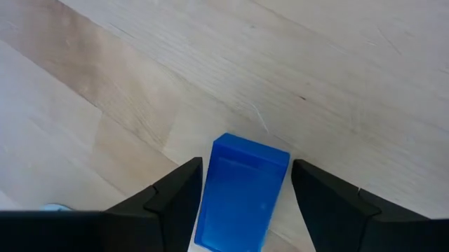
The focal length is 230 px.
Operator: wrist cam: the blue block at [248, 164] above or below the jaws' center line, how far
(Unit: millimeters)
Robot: Up by 9 mm.
